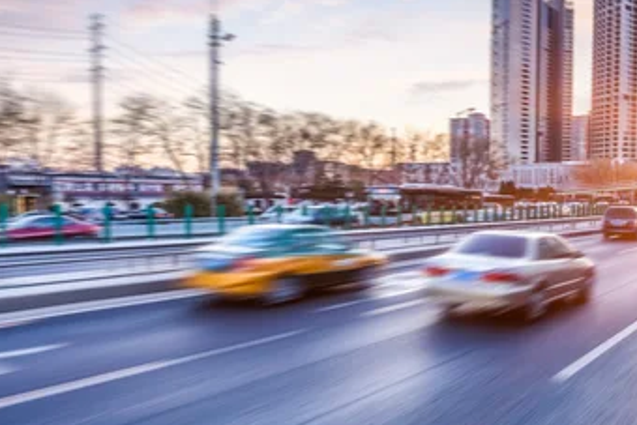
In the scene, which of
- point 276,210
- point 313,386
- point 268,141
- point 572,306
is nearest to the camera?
point 313,386

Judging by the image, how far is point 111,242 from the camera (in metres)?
27.8

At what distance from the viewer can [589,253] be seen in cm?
2462

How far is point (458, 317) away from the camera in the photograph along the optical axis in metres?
10.4

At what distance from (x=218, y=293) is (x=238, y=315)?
159 centimetres

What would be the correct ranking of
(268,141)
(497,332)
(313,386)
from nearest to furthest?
(313,386), (497,332), (268,141)

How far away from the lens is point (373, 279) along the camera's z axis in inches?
623

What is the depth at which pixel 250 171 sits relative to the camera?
242 ft

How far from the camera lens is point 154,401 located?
18.9ft

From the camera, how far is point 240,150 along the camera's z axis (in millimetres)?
69101

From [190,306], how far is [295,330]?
9.84 feet

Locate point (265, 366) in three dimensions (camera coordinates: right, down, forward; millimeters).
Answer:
(-591, 1699, 7134)

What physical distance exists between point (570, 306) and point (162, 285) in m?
7.92

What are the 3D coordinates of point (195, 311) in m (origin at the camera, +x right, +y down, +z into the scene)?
(-2.08, 1.69, 10.96)

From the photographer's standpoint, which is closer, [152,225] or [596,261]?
[596,261]

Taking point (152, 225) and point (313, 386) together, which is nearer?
point (313, 386)

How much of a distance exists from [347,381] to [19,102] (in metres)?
52.6

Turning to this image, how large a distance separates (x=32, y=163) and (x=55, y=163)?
3.13 metres

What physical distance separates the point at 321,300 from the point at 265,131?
2346 inches

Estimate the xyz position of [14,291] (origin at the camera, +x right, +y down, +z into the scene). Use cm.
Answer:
(-520, 134, 1094)

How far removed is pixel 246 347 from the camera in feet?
26.7

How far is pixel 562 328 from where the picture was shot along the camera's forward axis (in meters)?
9.56

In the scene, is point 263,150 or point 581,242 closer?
point 581,242
